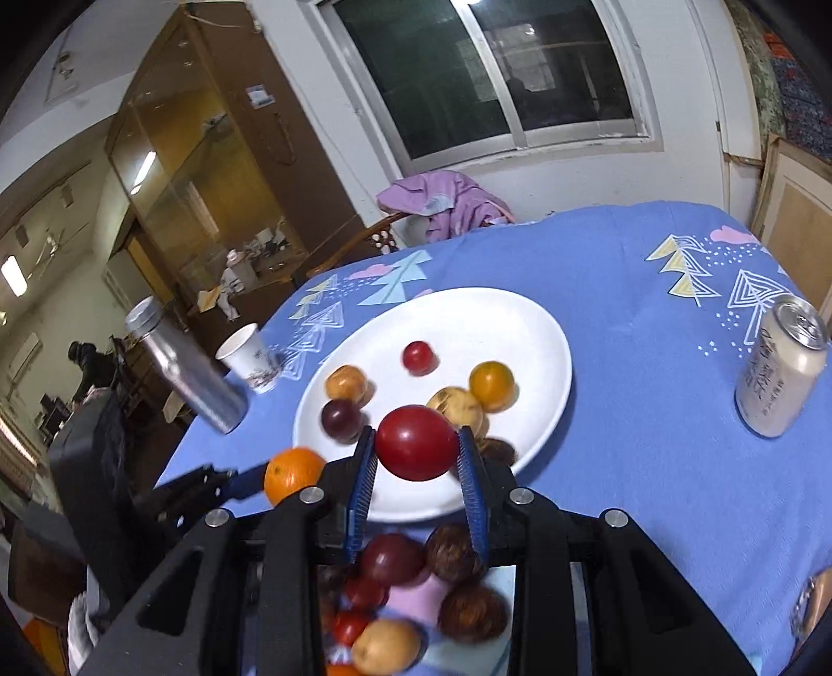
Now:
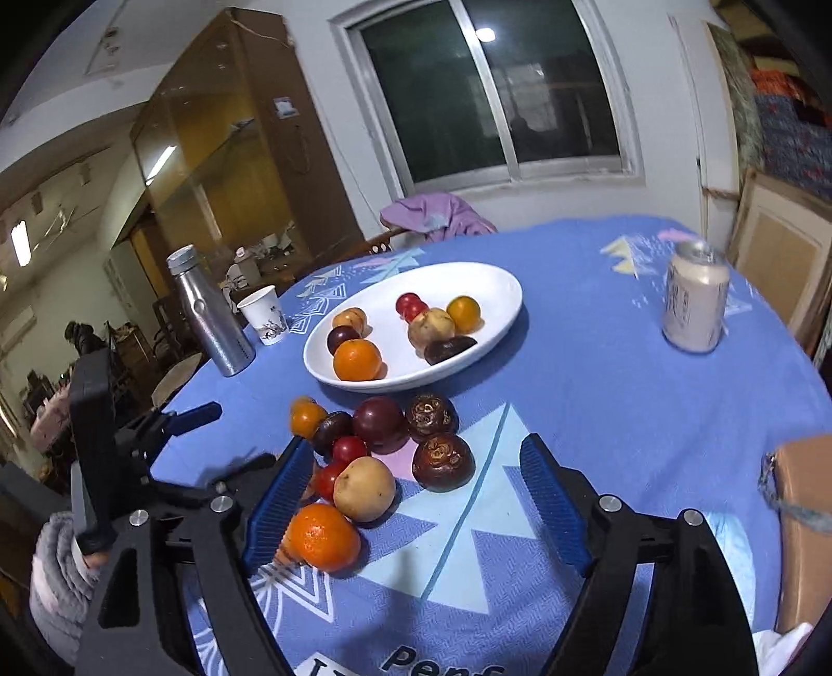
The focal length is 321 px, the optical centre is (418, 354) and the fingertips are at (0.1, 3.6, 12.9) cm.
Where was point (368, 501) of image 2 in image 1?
[390, 667]
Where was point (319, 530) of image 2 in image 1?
out of view
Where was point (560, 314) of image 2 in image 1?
[614, 372]
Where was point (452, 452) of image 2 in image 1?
[485, 615]
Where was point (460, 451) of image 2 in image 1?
[495, 613]
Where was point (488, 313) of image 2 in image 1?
[523, 374]
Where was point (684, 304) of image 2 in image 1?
[774, 392]
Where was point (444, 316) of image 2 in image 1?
[468, 405]
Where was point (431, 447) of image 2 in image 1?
[459, 607]
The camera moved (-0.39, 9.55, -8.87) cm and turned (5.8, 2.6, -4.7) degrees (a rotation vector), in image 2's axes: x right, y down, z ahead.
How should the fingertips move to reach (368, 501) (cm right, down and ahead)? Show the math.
In image 1: (390, 667)
Lens distortion: too large to triangulate
Depth ≈ 18.2 cm
Right of the camera ≈ -3.0 cm
Down from the camera ≈ 9.1 cm
From the fingertips = (right, down, depth) − fingertips = (-3.0, 9.1, 18.2) − (0.1, 3.6, 12.9) = (-3.1, 5.5, 5.3) cm
Would closing now pinch that exact spot? no
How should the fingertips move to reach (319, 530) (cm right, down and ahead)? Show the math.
In image 1: out of view, so can't triangulate
Depth ≈ 16.0 cm
Right of the camera ≈ -5.8 cm
Down from the camera ≈ 10.3 cm
From the fingertips = (right, down, depth) − fingertips = (-5.8, 10.3, 16.0) − (0.1, 3.6, 12.9) = (-5.9, 6.7, 3.1) cm
Would closing now pinch that exact spot? no
